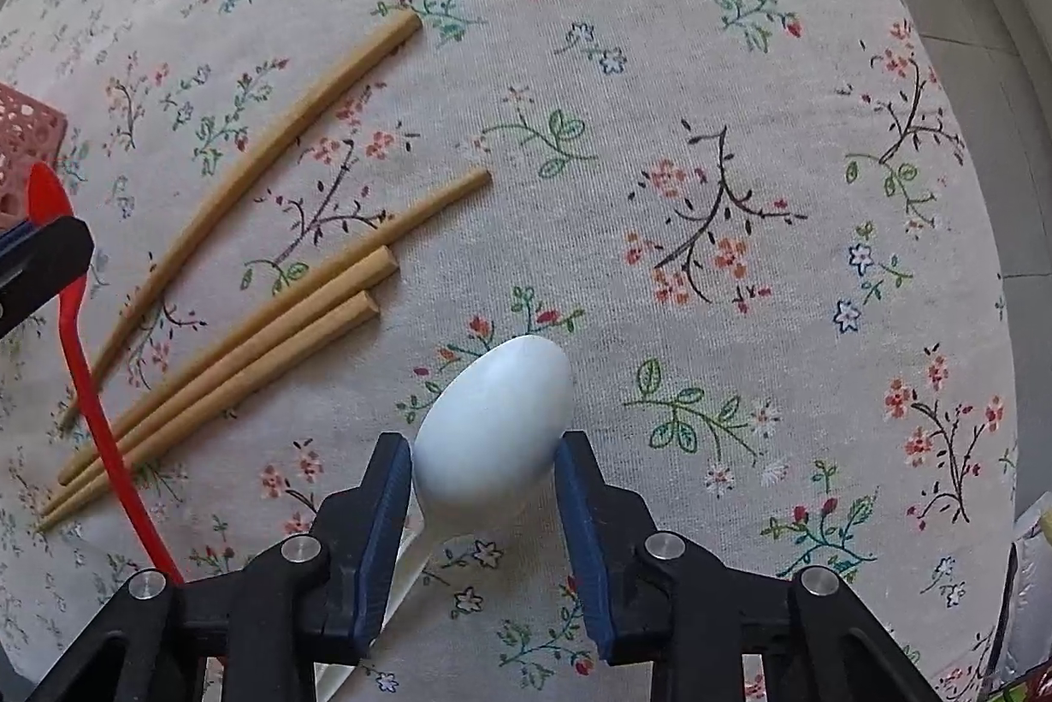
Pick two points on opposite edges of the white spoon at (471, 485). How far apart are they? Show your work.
True size ≈ 2.7 cm
Edge pixels: (417, 438), (508, 518)
Size in the image = sqrt((508 - 417)^2 + (518 - 438)^2) = 121 px
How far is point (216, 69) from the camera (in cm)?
18.4
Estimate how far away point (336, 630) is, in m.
0.061
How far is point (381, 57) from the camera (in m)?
0.165
